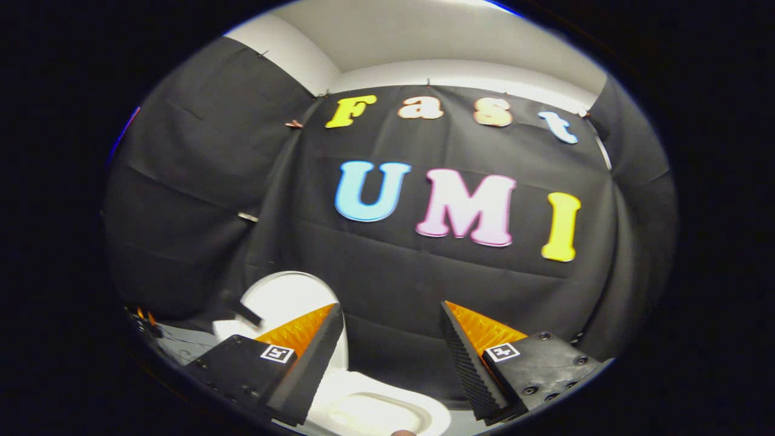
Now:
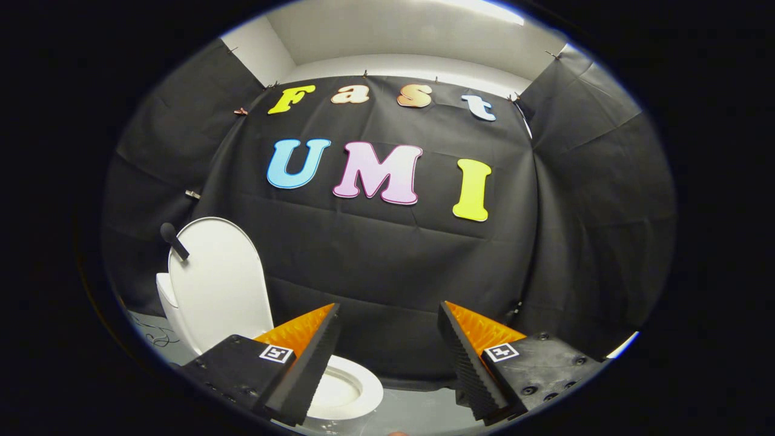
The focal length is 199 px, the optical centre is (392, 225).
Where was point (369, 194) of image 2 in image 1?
[459, 233]
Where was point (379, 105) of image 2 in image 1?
[456, 122]
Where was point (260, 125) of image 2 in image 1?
[319, 141]
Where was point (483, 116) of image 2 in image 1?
[564, 138]
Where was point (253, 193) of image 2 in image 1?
[322, 223]
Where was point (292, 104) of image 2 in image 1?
[353, 117]
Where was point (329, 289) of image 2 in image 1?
[407, 329]
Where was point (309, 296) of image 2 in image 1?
[383, 333]
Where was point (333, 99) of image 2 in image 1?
[401, 113]
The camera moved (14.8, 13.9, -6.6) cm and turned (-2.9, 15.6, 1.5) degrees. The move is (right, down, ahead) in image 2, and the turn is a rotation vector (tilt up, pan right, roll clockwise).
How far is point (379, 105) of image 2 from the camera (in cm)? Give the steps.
In image 1: (456, 122)
Lens distortion: too large to triangulate
Estimated depth ≈ 91.9 cm
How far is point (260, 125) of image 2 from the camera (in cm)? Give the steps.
In image 1: (319, 141)
Lens distortion: too large to triangulate
Estimated depth ≈ 91.5 cm
